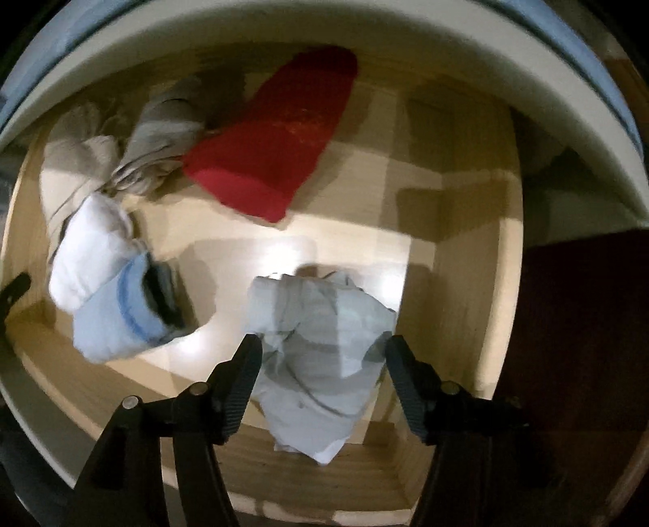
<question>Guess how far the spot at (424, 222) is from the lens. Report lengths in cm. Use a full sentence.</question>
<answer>From the viewpoint of this photo, the spot at (424, 222) is 16.4 centimeters away.</answer>
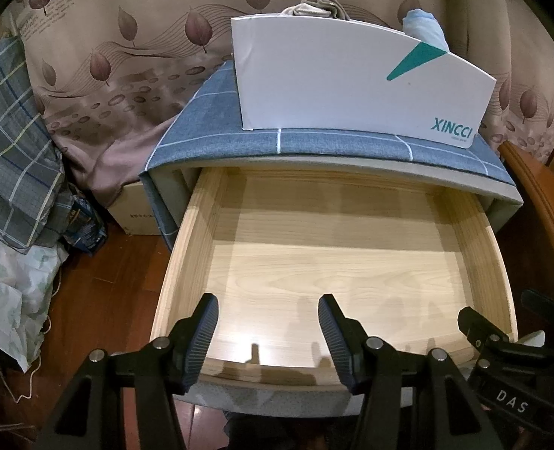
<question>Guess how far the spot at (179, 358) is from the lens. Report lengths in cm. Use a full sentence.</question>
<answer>From the viewpoint of this photo, the spot at (179, 358) is 6.2 centimeters away.</answer>
